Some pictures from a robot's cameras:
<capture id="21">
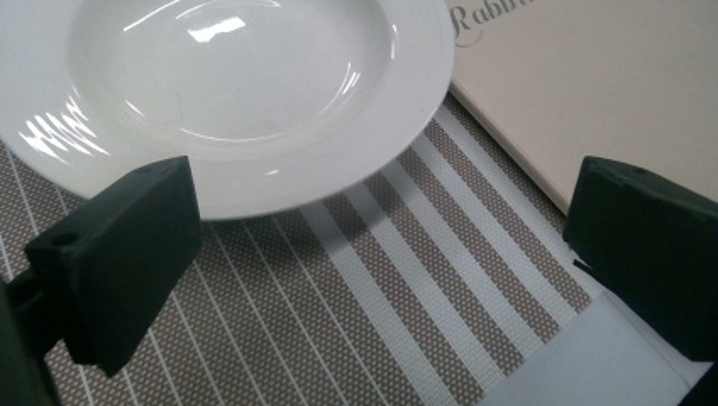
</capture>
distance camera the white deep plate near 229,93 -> 19.2 cm.
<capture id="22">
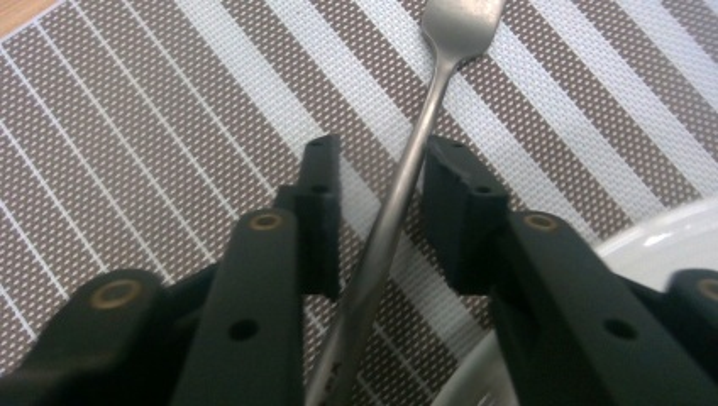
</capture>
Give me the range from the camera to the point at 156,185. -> 10.5 cm.
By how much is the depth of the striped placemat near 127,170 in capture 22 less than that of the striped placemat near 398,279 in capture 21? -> 5.7 cm.
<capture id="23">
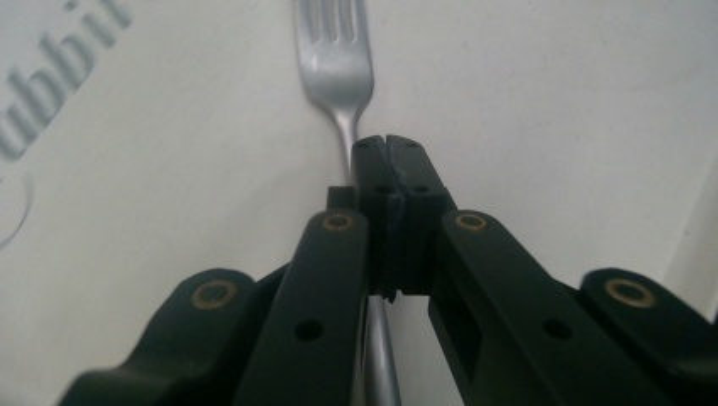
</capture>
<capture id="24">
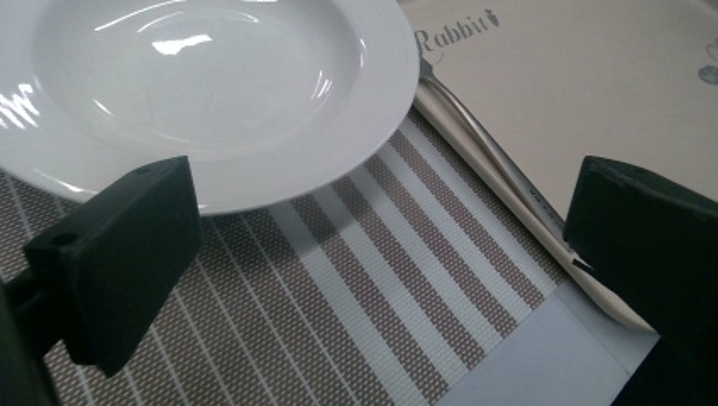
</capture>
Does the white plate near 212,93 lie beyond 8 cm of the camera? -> Yes.
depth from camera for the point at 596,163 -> 7.8 cm.
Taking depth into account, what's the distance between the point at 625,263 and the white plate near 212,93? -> 19.5 cm.
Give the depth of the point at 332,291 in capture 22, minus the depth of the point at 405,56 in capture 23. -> -4.9 cm.
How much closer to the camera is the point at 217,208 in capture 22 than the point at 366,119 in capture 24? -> 6.9 cm.
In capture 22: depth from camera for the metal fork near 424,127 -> 10.7 cm.
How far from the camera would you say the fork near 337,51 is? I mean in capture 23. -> 12.5 cm.
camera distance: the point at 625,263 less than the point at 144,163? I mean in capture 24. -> Yes.
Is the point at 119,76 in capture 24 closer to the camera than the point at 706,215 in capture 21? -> No.
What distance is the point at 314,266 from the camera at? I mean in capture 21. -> 16.1 cm.
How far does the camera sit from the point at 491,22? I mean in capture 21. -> 24.3 cm.
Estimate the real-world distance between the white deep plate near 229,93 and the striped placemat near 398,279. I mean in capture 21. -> 12.8 cm.
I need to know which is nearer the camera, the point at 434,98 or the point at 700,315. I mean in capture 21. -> The point at 700,315.
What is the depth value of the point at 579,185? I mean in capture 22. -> 11.0 cm.
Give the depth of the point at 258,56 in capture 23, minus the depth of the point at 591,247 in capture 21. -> 4.0 cm.
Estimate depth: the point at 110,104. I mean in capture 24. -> 18.1 cm.
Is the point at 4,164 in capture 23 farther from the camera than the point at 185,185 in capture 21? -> Yes.
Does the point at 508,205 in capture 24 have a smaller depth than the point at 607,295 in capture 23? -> No.
